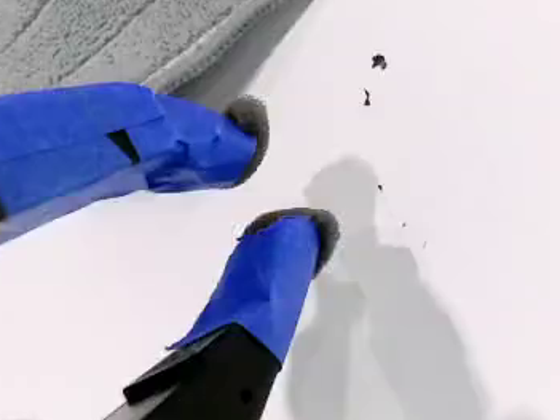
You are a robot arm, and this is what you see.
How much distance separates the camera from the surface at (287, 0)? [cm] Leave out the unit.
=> 17.4
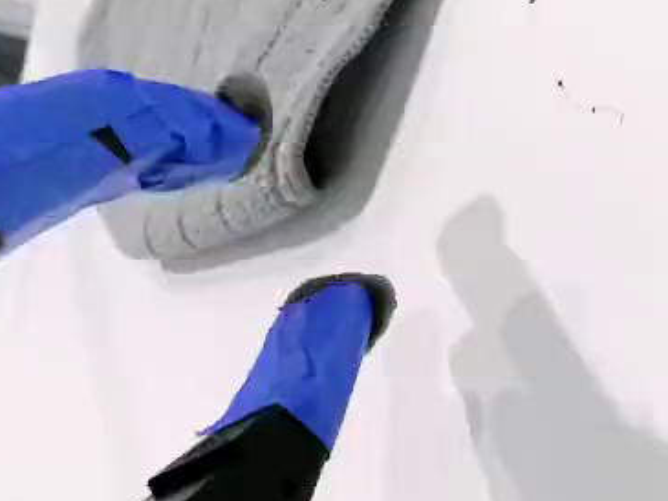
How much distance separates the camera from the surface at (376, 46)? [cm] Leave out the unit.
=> 18.7
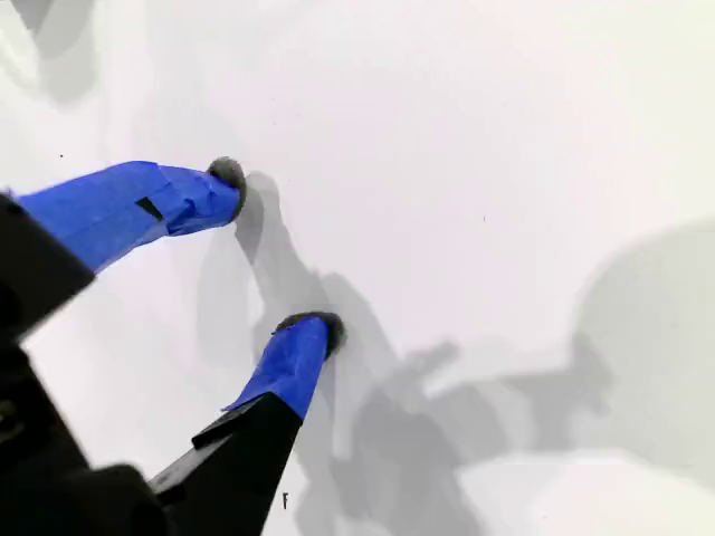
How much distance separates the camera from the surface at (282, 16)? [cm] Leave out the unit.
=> 13.0
